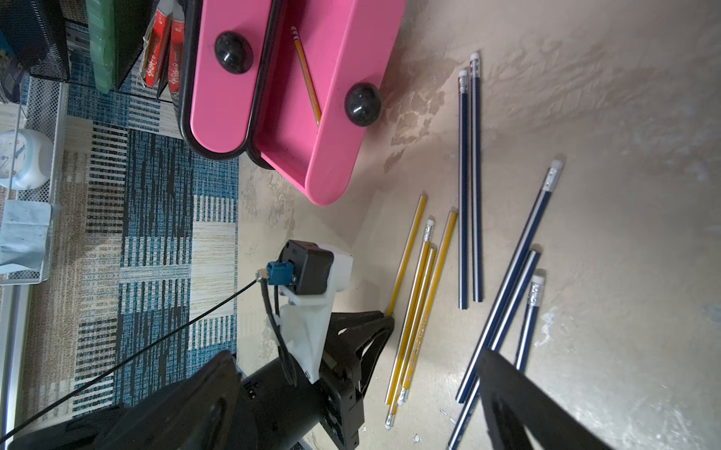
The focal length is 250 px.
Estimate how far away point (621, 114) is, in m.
0.149
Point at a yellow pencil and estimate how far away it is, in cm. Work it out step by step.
Pixel: (451, 214)
Edge pixels: (400, 404), (454, 210)
Size in the image = sqrt((454 - 400)**2 + (404 - 210)**2) = 201 px
Physical size ~ 19.3 cm
Depth = focal length * physical size / size in the image = 250 * 19.3 / 201 = 24.0 cm
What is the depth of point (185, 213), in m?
0.702
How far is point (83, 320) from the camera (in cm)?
56.6
